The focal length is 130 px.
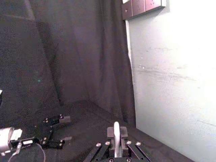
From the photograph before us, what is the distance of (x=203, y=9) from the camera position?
0.485m

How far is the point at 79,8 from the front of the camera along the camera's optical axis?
2.322ft

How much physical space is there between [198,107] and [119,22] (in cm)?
60.1

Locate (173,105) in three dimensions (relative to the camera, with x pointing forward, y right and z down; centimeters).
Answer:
(69.7, 34.7, 12.8)

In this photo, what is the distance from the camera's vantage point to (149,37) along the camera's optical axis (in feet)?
2.305

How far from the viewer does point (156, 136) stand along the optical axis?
870 mm

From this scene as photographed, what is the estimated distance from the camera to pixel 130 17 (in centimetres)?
73.5

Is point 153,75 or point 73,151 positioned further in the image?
point 153,75

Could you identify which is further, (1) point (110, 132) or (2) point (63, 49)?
(2) point (63, 49)

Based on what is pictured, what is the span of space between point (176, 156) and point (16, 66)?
2.555 feet

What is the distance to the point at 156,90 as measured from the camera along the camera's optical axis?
30.03 inches

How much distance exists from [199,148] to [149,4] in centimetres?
73.6

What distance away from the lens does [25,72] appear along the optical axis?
2.248 feet

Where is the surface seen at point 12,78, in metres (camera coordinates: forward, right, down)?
(0.665, -0.485, -0.014)

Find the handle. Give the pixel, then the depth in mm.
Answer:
[116, 138], 140 mm

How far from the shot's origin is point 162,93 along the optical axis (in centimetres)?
73.4

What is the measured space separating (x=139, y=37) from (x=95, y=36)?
24.9 cm

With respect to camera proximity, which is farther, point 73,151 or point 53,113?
point 53,113
